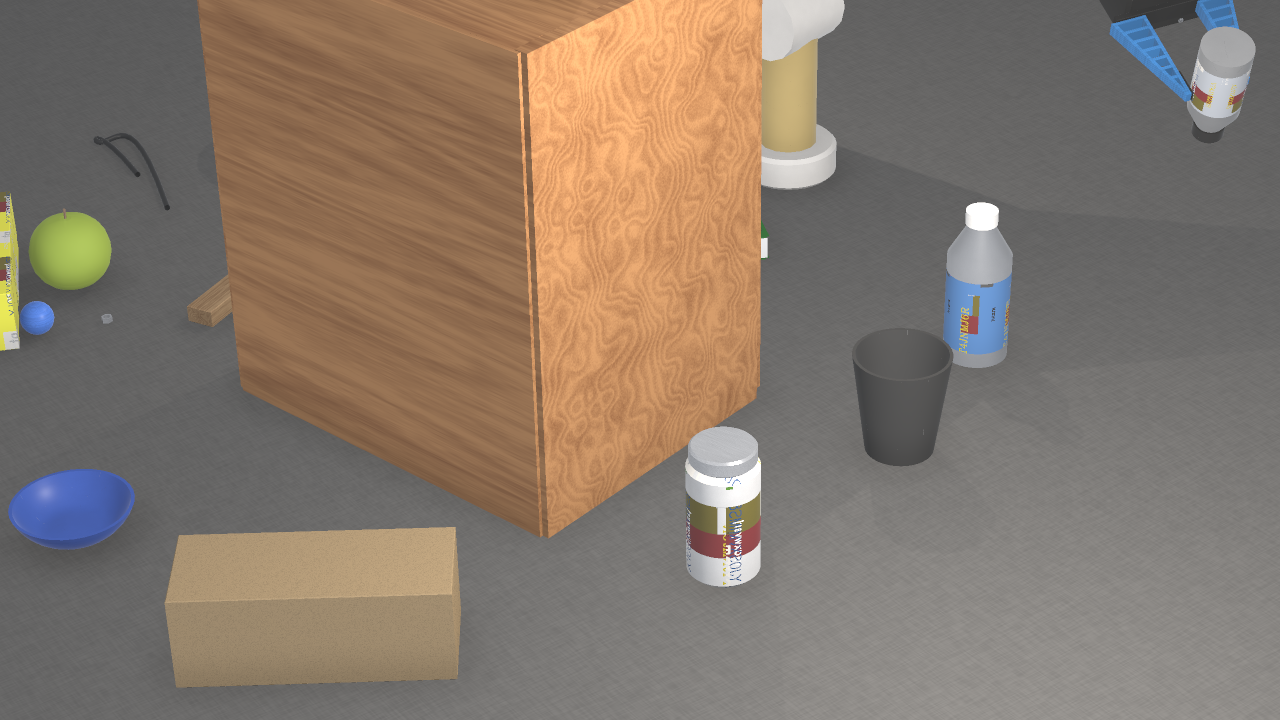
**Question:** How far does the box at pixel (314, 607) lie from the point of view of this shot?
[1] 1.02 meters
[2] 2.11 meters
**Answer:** [2] 2.11 meters

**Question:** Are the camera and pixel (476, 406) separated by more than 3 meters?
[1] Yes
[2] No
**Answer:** [2] No

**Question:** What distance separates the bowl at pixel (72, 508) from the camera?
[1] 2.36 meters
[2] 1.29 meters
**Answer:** [1] 2.36 meters

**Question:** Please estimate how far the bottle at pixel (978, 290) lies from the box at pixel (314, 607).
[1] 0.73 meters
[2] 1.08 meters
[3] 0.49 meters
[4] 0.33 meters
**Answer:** [1] 0.73 meters

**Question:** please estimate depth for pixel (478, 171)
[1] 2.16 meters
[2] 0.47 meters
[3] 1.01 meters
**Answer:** [1] 2.16 meters

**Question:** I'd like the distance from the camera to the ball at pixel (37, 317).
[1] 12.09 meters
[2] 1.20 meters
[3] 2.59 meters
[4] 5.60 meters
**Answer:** [3] 2.59 meters

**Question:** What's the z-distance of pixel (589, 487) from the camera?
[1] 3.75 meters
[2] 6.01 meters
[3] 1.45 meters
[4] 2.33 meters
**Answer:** [4] 2.33 meters

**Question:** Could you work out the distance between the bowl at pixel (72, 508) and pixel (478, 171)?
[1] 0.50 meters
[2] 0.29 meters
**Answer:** [1] 0.50 meters

